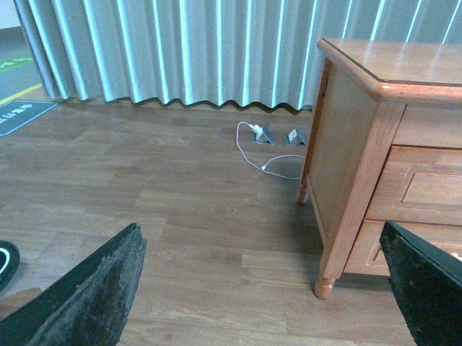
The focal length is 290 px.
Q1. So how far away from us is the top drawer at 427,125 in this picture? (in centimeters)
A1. 41.2

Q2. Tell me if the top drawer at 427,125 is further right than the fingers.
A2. yes

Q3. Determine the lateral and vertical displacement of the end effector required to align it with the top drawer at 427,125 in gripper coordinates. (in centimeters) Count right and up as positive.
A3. 27.4, -7.5

